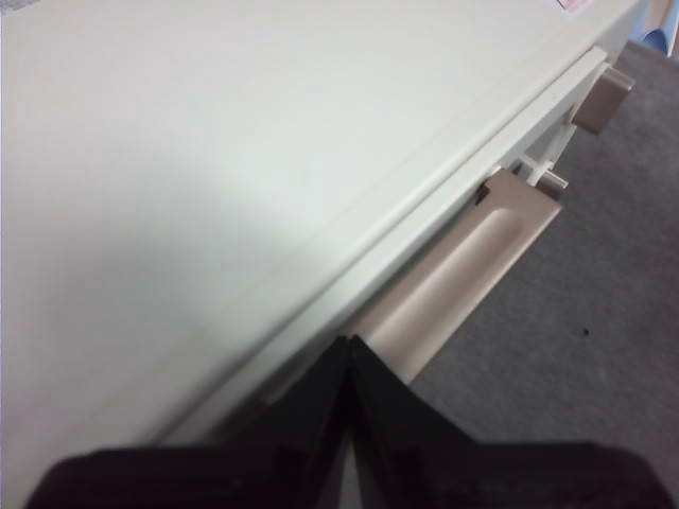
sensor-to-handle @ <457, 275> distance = 5.8 in
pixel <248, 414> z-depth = 5.1 in
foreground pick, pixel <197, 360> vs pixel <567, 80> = Pixel <197, 360>
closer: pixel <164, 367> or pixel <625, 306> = Pixel <164, 367>
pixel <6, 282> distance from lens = 5.4 in
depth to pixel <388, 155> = 6.3 in
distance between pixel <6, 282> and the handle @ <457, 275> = 5.2 in
